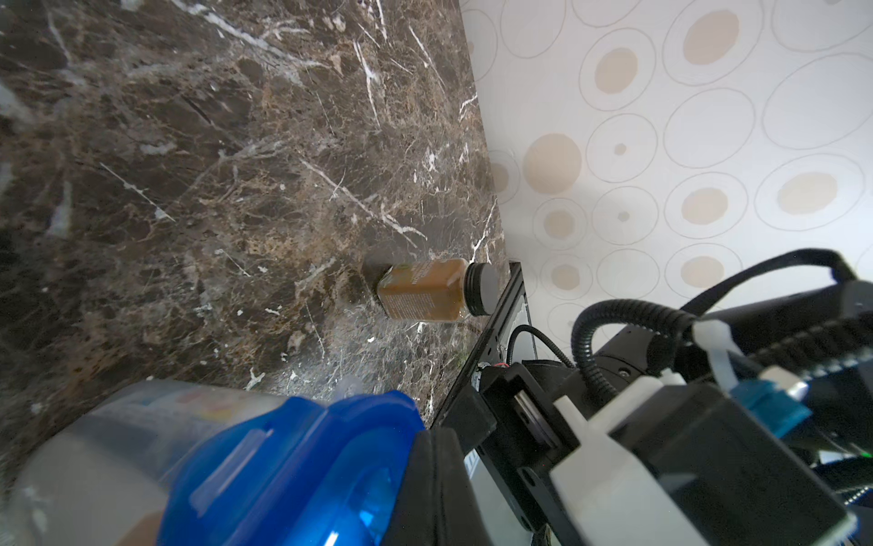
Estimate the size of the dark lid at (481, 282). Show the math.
True span ≈ 4.0 cm
Endpoints: (481, 263), (481, 315)
Apparent span = 315 - 263 = 52 px
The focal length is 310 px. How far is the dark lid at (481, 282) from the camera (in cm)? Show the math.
Depth = focal length * true span / apparent span = 310 * 4.0 / 52 = 23.8 cm
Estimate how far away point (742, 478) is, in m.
0.06
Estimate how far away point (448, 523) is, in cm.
6.1
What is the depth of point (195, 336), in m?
0.17
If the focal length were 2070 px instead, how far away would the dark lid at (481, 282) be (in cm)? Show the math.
Depth = focal length * true span / apparent span = 2070 * 4.0 / 52 = 159.2 cm
